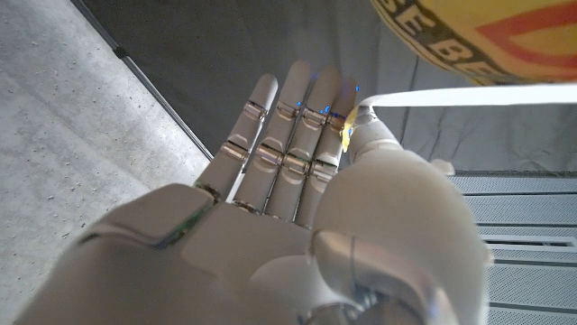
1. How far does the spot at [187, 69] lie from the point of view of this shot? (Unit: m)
0.561
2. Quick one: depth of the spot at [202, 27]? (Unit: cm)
47.0
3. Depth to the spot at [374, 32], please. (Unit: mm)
421
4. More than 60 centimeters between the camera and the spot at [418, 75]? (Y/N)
N
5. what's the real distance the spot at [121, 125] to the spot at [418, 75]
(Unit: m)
0.834
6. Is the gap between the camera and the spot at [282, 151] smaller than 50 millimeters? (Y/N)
N
